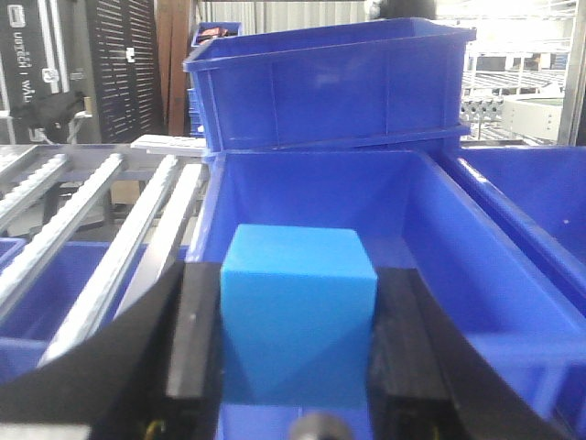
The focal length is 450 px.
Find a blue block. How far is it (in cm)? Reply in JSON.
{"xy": [299, 284], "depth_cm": 9.7}
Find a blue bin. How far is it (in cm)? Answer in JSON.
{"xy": [363, 82], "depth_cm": 72.3}
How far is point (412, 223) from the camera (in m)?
0.778
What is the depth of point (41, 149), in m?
1.195
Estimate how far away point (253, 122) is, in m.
0.749
